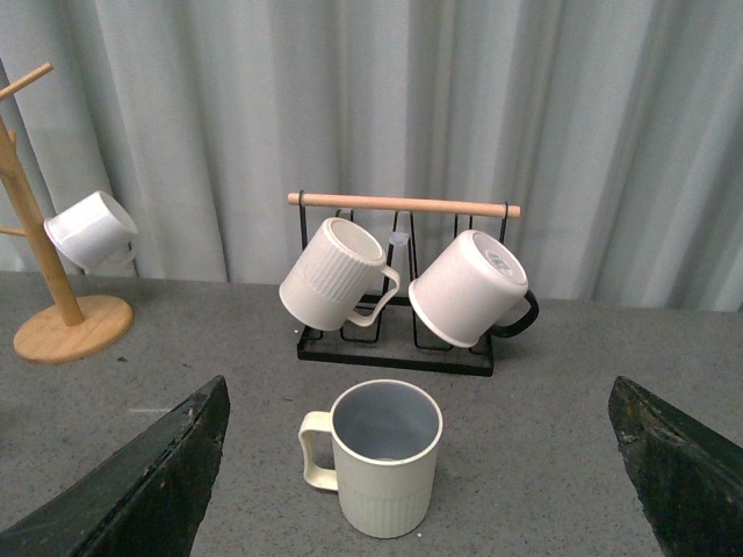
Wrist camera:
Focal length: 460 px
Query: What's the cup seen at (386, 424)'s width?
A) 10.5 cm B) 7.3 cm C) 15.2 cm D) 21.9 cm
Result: A
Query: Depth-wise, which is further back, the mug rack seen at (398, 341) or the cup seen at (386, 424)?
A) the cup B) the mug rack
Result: B
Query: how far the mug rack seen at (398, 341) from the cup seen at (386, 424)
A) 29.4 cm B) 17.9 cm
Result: B
